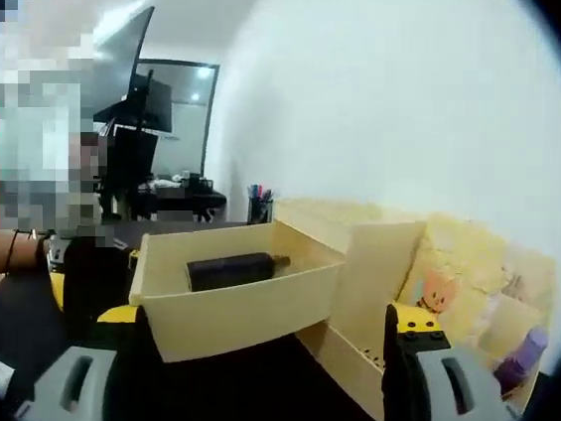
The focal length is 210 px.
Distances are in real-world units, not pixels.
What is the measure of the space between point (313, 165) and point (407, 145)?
278 mm

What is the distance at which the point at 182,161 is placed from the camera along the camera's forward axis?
2.237 metres

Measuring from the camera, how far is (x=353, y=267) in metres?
0.160

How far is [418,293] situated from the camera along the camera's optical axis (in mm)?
189

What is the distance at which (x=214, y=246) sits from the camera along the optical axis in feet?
0.730

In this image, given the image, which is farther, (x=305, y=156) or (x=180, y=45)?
(x=180, y=45)

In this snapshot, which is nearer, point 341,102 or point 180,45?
point 341,102

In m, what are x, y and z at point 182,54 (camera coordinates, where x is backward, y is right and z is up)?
(-1.818, -1.168, 1.916)

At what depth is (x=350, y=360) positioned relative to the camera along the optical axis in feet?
0.437

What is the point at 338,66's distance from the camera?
0.429m

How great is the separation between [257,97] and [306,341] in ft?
3.307

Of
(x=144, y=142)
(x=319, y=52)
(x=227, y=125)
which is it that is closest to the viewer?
(x=319, y=52)

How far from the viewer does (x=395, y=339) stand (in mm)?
67

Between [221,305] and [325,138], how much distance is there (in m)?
0.477

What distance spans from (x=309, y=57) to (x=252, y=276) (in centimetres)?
65.7

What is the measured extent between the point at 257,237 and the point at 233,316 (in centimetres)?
13.9

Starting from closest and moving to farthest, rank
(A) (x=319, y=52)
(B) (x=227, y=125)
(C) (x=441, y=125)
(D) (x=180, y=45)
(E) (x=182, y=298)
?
(E) (x=182, y=298) → (C) (x=441, y=125) → (A) (x=319, y=52) → (B) (x=227, y=125) → (D) (x=180, y=45)

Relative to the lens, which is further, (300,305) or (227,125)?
(227,125)

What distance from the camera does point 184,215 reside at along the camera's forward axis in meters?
1.254

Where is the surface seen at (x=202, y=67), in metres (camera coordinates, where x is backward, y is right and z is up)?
(-2.046, -0.958, 1.805)

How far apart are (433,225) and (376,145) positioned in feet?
0.704

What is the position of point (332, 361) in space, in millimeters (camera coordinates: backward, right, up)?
(-153, 49, -139)

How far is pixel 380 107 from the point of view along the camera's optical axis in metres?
0.338
